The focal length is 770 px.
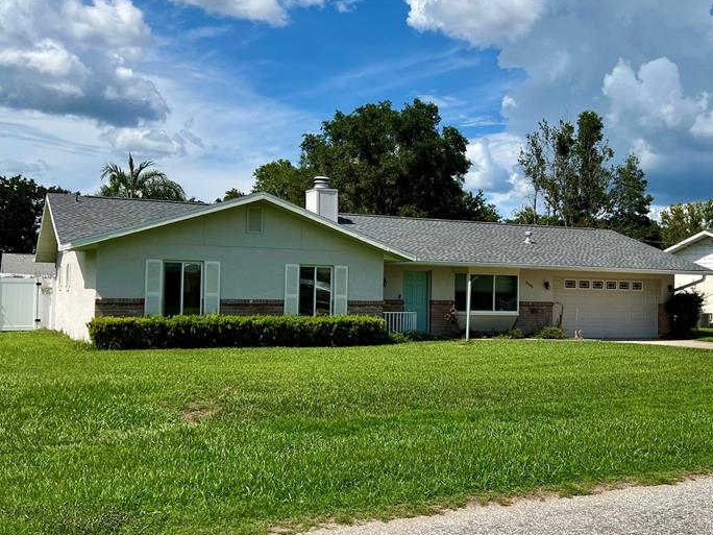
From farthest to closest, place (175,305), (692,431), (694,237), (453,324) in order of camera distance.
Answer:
(694,237)
(453,324)
(175,305)
(692,431)

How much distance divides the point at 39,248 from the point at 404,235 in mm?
11729

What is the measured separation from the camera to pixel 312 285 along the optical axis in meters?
19.9

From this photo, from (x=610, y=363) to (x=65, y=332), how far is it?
14574 millimetres

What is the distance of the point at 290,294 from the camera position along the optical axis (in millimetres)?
19555

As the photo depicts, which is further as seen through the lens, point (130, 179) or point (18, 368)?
point (130, 179)

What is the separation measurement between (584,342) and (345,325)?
624 centimetres

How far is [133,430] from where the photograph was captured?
26.5 feet

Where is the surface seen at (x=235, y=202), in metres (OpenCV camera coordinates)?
(-2.90, -1.55, 18.69)

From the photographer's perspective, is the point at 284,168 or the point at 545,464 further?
the point at 284,168

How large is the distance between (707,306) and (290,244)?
19.2 meters

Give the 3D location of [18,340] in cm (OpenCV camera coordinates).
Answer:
(-798, 172, 1871)

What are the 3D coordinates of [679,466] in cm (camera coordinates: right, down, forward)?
(289, 178, 682)

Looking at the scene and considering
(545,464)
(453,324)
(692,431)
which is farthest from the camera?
(453,324)

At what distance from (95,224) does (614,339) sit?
50.5ft

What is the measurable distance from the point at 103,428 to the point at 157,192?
32.6 m

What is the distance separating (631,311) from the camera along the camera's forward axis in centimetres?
2449

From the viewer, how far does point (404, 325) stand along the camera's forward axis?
2172 centimetres

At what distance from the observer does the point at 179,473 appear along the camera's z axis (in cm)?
629

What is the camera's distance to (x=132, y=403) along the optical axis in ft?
31.1

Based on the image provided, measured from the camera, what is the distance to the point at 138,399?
967 centimetres

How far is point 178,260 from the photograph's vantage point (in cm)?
1852

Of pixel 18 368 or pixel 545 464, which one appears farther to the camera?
pixel 18 368
